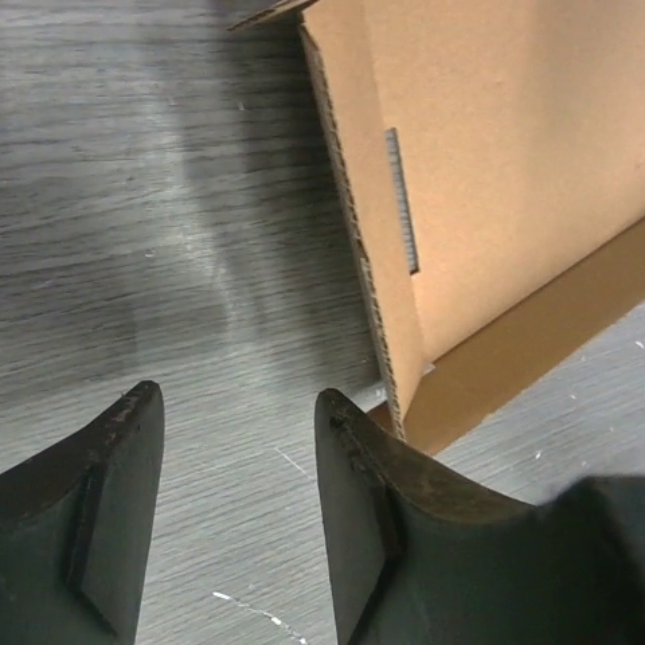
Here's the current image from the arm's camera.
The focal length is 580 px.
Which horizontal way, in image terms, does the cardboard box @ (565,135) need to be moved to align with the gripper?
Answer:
left
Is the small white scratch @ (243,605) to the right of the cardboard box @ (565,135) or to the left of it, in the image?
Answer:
left
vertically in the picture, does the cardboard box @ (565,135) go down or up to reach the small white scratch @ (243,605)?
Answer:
down
